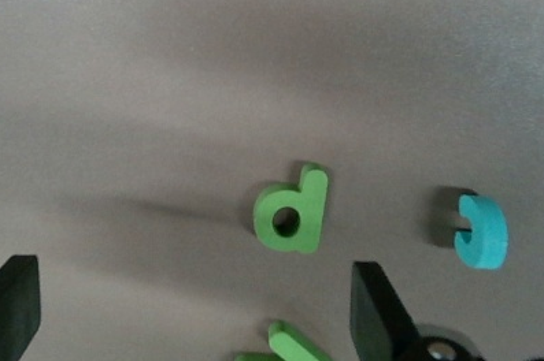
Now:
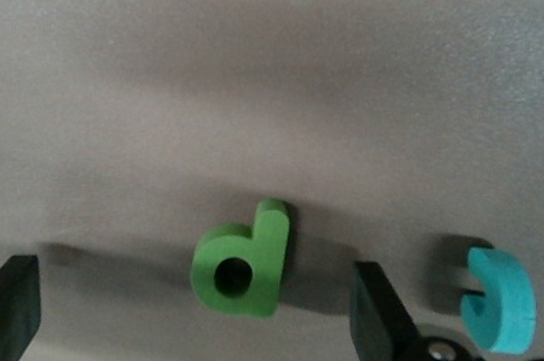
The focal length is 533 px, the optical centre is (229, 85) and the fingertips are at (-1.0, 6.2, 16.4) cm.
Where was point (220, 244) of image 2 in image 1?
[276, 197]
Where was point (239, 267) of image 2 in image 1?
[290, 213]
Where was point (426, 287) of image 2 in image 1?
[428, 226]
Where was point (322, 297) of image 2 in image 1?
[351, 235]
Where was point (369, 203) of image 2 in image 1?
[383, 163]
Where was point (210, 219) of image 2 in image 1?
[262, 176]
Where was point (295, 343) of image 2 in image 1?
[332, 272]
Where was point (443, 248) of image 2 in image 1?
[440, 196]
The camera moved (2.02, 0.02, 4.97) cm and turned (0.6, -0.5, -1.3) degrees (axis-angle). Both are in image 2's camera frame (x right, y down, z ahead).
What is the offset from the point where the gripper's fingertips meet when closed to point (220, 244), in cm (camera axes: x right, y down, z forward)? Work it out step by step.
In image 1: (276, 197)
Lens distortion: small
With the camera's turn undone = (276, 197) rotated by (-0.6, 0.5, 1.3) degrees = (278, 204)
Shift in x = 278 - 220 = 58 px
Pixels from centre = 278 - 229 = 49 px
Depth = (focal length · move right - pixels from centre · move ahead) / shift = (533 · 2.02 - 49 · 4.97) / 58 = (1076.66 - 243.53) / 58 = 833.13 / 58 = 14.4 cm
Right of the camera = (x - centre x) · depth / focal length = (220 - 229) · 14.4 / 533 = -0.2 cm
Down from the camera = (y - centre y) · depth / focal length = (244 - 85) · 14.4 / 533 = 4.3 cm
Offset = (right, down, depth) - fingertips = (-0.2, 4.3, 14.4) - (-1.0, 6.2, 16.4) = (0.8, -1.9, -2.0) cm
Between the fingers? no
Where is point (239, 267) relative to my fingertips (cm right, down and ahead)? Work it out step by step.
In image 1: (290, 213)
Lens distortion: small
With the camera's turn undone = (290, 213) rotated by (-0.6, 0.5, 1.3) degrees = (292, 220)
Shift in x = 292 - 239 = 53 px
Pixels from centre = 292 - 229 = 63 px
Depth = (focal length · move right - pixels from centre · move ahead) / shift = (533 · 2.02 - 63 · 4.97) / 53 = (1076.66 - 313.11) / 53 = 763.55 / 53 = 14.4 cm
Right of the camera = (x - centre x) · depth / focal length = (239 - 229) · 14.4 / 533 = 0.3 cm
Down from the camera = (y - centre y) · depth / focal length = (267 - 85) · 14.4 / 533 = 4.9 cm
Offset = (right, down, depth) - fingertips = (0.3, 4.9, 14.4) - (-1.0, 6.2, 16.4) = (1.3, -1.3, -2.0) cm
Between the fingers? maybe
